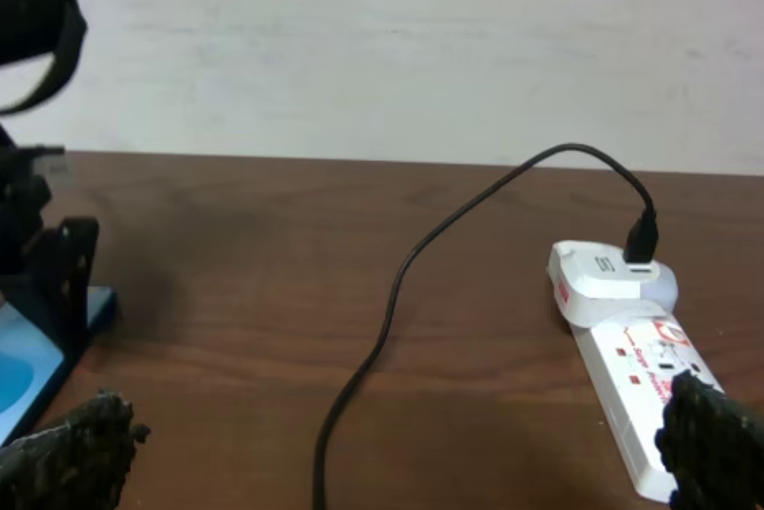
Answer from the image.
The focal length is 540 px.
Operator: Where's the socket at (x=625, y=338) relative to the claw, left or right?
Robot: right
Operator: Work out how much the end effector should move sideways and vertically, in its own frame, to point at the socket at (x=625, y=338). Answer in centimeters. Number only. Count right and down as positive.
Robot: (14.6, 11.3)
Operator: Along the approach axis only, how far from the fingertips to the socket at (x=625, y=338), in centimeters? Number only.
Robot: 19.7
